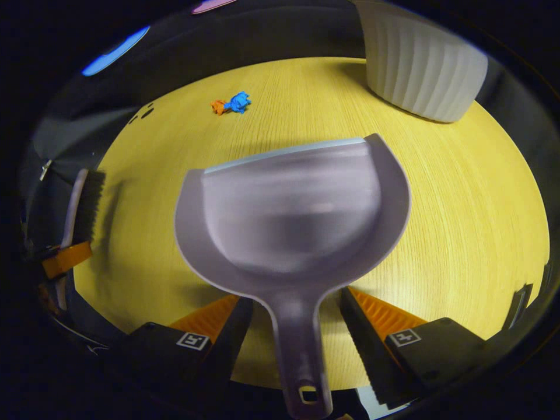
- the dustpan at pixel (290, 216) depth value: 168 millimeters
- the spot at (317, 228)/the spot at (328, 133) farther from lens: the spot at (328, 133)
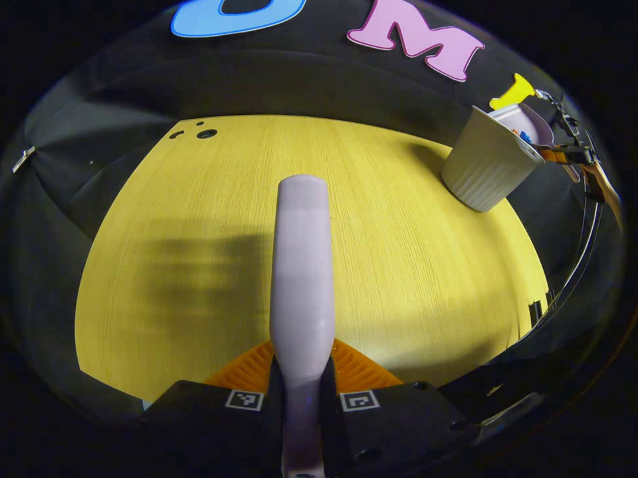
- the pale lilac broom at pixel (302, 265) depth value: 121 millimeters
- the yellow desktop at pixel (198, 252)/the spot at (308, 132) farther from lens: the spot at (308, 132)
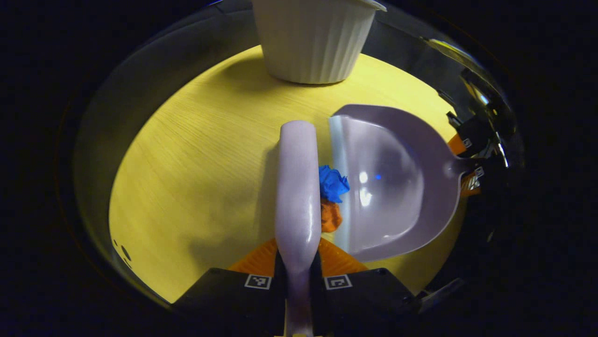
- the spot at (300, 128) depth value: 149 millimeters
- the spot at (325, 260)/the spot at (200, 230) farther from lens: the spot at (200, 230)
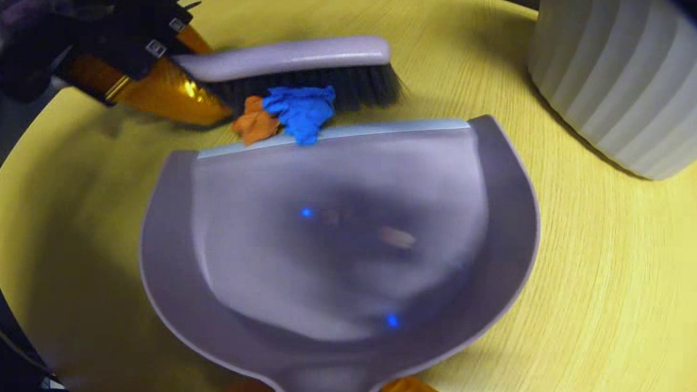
- the spot at (111, 242) depth value: 191 millimeters
- the spot at (125, 127)/the spot at (305, 53) farther from lens: the spot at (125, 127)
